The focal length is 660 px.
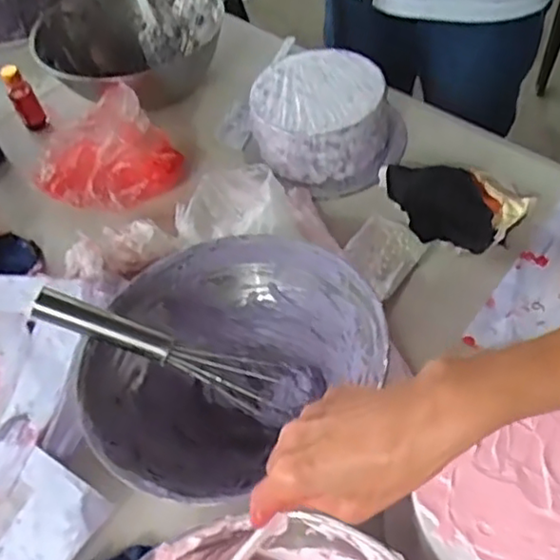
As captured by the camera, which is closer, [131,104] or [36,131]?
[131,104]

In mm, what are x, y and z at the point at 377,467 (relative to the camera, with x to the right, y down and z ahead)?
(47, 89, 313)

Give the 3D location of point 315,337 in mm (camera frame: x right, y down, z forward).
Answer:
(33, 51, 594)

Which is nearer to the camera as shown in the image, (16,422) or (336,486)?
(336,486)

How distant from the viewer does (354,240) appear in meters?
0.685

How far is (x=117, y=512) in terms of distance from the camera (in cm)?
53.0

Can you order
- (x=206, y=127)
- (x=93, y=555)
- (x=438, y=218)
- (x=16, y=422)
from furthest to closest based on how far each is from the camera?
(x=206, y=127) → (x=438, y=218) → (x=16, y=422) → (x=93, y=555)

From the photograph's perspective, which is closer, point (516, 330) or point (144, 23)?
point (516, 330)

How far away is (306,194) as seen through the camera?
727mm

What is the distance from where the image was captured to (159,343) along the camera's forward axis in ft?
1.779

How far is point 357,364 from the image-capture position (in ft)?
1.811

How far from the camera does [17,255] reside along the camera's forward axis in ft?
2.425

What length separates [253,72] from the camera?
2.970 feet

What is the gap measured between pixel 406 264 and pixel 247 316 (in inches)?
6.68

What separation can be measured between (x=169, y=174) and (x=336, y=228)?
0.194 m

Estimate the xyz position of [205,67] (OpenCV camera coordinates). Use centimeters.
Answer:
(-9.2, -26.8, 83.1)

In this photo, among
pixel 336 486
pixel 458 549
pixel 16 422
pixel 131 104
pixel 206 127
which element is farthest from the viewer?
pixel 206 127

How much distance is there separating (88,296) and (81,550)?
221 millimetres

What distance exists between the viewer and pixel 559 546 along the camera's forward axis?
39.9cm

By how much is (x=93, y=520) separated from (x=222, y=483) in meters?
0.101

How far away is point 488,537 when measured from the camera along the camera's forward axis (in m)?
0.410

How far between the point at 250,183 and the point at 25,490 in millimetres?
346

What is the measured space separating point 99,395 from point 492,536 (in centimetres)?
31.2
